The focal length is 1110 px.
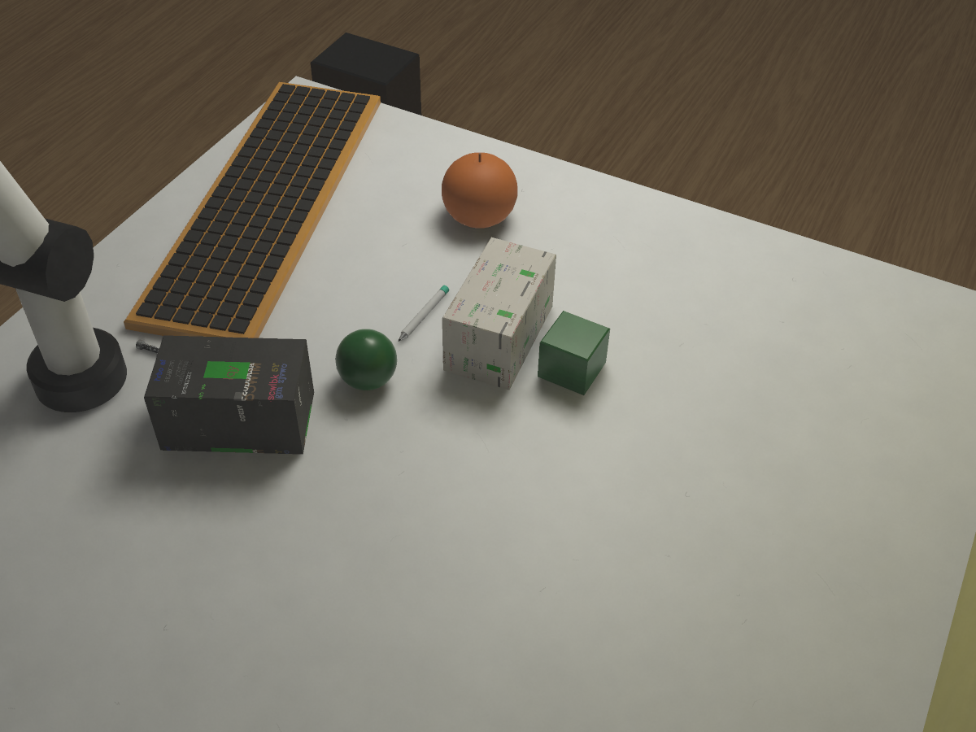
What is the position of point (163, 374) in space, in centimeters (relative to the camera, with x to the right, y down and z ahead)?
(-27.7, 0.7, 95.4)

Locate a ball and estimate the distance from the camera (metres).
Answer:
[366,359], 1.000 metres

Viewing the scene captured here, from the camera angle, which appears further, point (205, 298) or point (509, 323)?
point (205, 298)

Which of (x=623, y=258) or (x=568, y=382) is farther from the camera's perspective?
(x=623, y=258)

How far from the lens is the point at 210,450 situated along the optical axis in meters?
0.986

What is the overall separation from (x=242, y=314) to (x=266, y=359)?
13.2 centimetres

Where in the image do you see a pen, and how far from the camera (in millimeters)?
[424, 312], 1102 millimeters

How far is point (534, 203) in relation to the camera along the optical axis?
1235 mm

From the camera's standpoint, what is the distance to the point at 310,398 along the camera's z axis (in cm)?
101.6

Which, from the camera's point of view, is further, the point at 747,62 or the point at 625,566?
the point at 747,62

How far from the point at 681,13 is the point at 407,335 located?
247.0cm

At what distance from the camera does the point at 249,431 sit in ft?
3.165

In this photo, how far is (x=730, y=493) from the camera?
96.4cm

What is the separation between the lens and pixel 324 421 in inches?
39.89

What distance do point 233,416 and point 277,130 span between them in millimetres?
470

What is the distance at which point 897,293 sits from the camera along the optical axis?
114.2 cm

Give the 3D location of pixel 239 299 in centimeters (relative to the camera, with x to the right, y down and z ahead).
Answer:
(-24.5, -6.5, 109.8)

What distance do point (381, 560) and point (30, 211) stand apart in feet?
1.287

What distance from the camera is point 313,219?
3.904 ft
